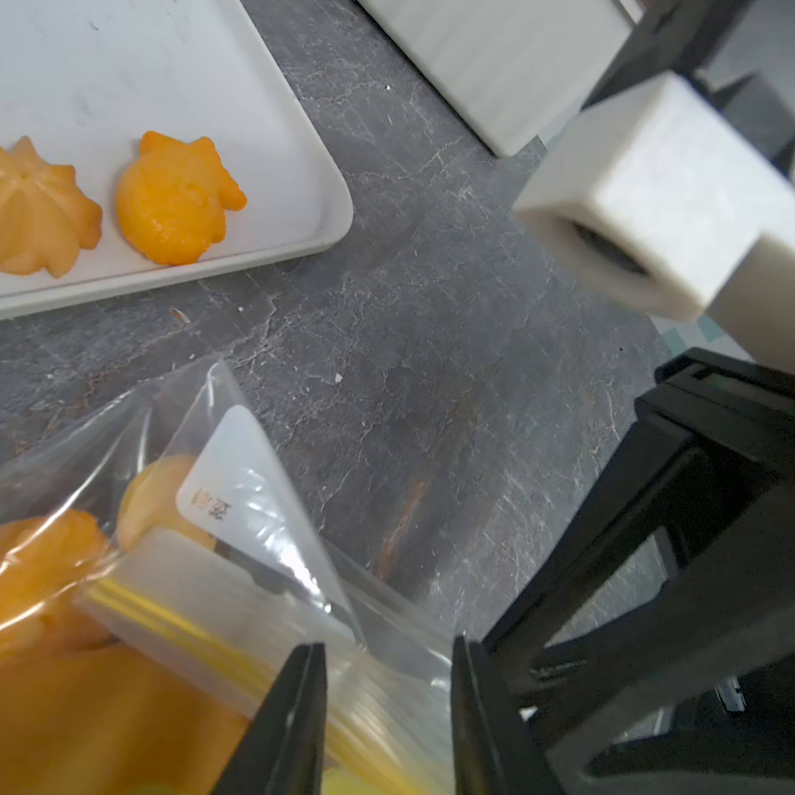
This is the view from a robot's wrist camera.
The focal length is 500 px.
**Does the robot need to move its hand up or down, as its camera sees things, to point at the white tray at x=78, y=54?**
up

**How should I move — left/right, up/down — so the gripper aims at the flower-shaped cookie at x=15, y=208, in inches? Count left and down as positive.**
+4.1, -2.7

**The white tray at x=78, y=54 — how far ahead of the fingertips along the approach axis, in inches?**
6.3

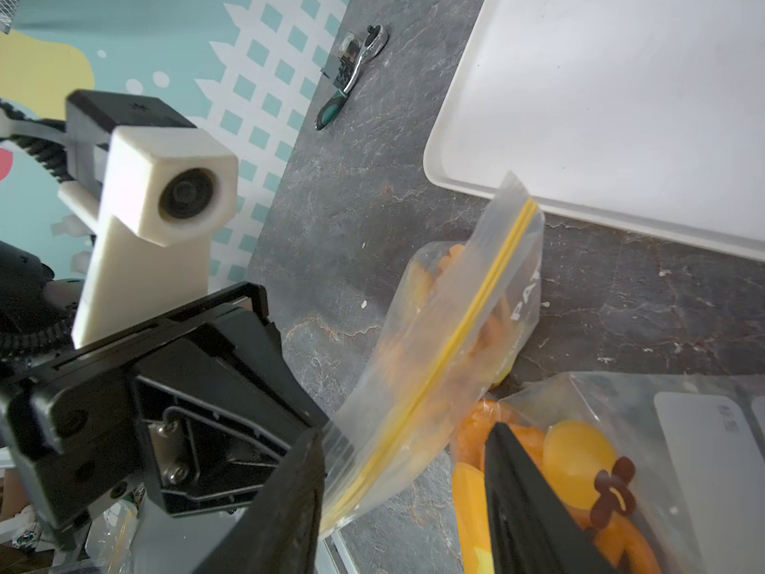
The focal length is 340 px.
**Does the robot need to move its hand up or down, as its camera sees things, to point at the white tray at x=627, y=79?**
up

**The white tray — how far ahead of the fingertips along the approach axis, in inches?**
6.3

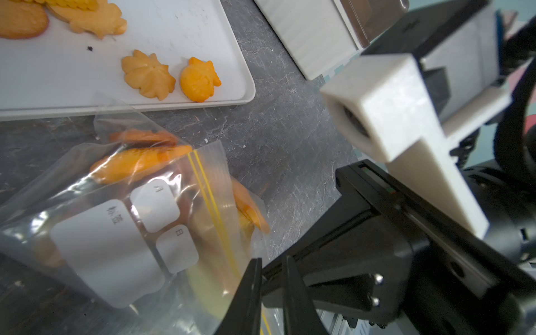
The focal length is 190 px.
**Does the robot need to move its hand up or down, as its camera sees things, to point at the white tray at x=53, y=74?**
up

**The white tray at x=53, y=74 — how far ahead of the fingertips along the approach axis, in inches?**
3.0

